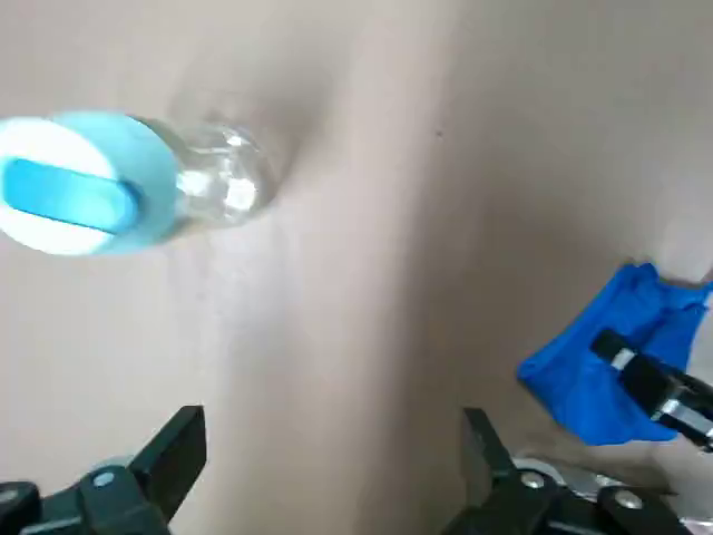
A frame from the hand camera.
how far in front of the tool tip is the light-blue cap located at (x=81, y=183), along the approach Still 2.0cm.
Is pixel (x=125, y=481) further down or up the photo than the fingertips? Pixel (x=125, y=481) is further down in the photo.
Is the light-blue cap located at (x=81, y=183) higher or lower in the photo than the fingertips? The light-blue cap located at (x=81, y=183) is higher in the photo.
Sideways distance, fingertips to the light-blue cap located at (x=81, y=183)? Estimate: 10.0cm left.
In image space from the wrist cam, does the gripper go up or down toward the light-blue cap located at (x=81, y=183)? Up, in the image.
